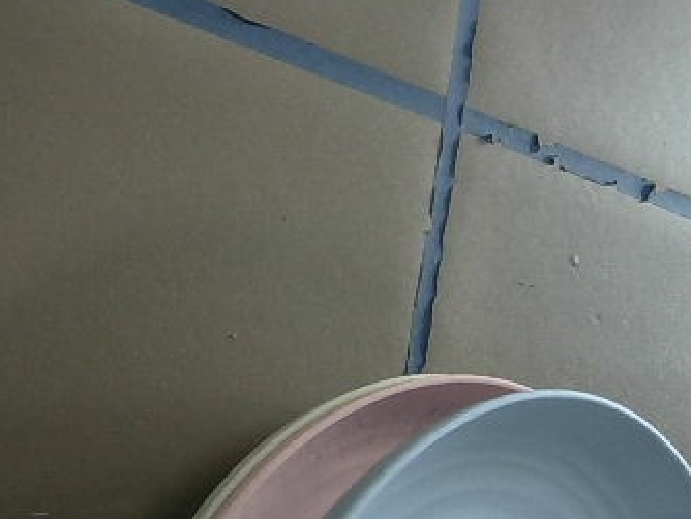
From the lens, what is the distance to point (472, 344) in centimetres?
37.8

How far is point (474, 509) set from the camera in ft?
1.08

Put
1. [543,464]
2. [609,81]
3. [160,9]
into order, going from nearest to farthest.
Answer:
[160,9]
[543,464]
[609,81]

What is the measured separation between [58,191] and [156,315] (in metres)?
0.05

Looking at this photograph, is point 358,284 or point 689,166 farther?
point 689,166

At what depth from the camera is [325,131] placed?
13.30 inches

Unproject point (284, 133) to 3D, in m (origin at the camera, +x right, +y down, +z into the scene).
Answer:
(-0.021, -0.043, 0.327)

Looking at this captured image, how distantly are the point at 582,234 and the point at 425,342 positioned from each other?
0.10 m

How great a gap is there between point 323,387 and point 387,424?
1.32 inches

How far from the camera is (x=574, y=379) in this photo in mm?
414

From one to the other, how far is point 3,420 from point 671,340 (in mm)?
309

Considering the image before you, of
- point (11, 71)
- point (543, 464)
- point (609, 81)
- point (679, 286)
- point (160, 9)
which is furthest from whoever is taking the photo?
point (679, 286)

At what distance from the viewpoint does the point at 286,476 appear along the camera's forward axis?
0.29 metres

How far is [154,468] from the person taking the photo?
0.973ft

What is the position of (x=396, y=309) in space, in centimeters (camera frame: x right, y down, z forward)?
(1.8, 1.8, 35.6)

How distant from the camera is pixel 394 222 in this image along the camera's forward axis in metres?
0.36

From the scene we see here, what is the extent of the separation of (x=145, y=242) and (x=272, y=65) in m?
0.08

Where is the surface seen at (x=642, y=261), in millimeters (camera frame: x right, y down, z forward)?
(132, 1, 441)

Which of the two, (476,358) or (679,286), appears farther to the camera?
(679,286)

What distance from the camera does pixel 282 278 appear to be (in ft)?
1.07

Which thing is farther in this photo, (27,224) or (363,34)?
(363,34)

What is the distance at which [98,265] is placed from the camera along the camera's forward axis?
28.6 cm

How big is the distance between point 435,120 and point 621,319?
134 millimetres
